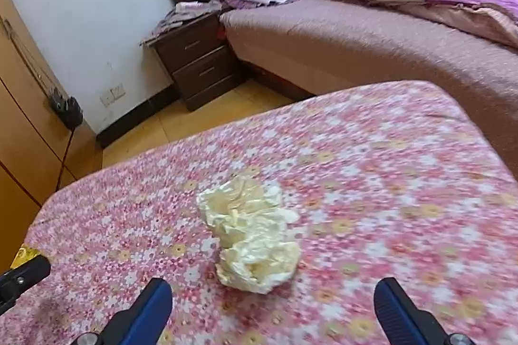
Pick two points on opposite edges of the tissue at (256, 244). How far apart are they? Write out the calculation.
Real size ~ 6.8 cm
Opposite edges: (237, 176), (270, 290)
Apparent size = sqrt((270 - 237)**2 + (290 - 176)**2) = 119 px
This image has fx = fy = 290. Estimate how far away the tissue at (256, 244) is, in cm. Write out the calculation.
Depth = focal length * real size / apparent size = 290 * 6.8 / 119 = 16.6 cm
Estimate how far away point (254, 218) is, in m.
0.16
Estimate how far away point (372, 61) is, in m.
0.68
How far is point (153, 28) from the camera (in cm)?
156.1
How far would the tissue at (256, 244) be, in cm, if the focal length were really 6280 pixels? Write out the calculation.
Depth = focal length * real size / apparent size = 6280 * 6.8 / 119 = 358.9 cm
